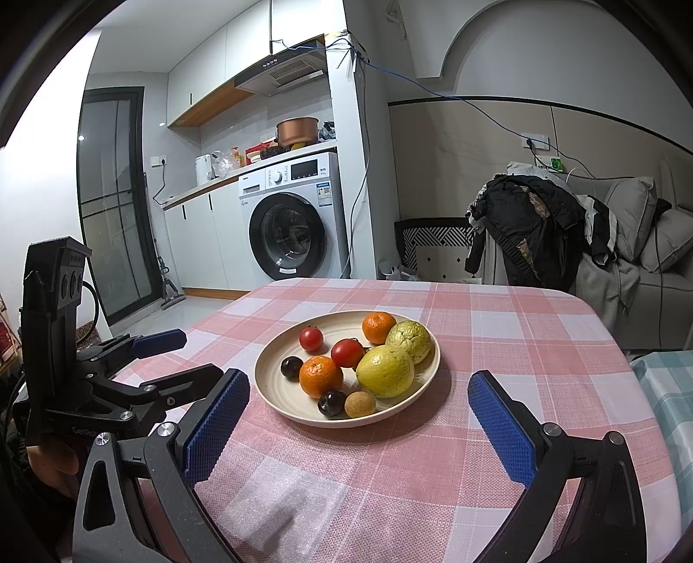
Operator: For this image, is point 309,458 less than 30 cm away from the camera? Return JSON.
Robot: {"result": true}
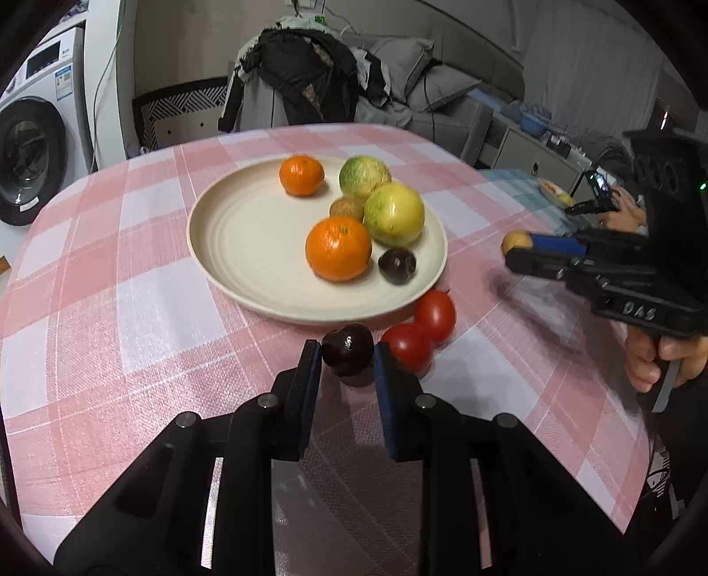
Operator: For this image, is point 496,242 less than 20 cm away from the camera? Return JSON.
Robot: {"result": false}
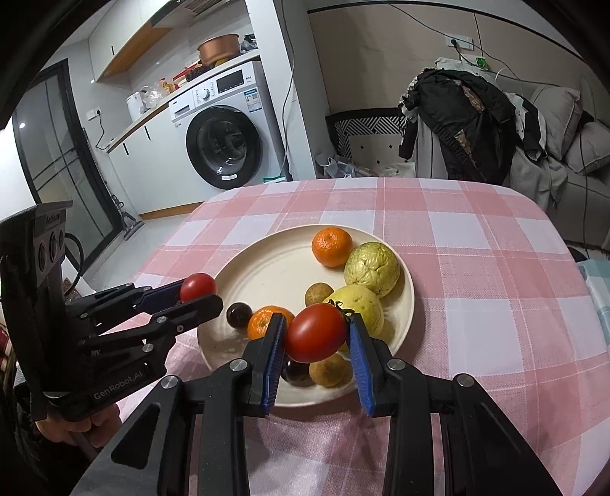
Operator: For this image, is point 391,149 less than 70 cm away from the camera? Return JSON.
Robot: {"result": false}
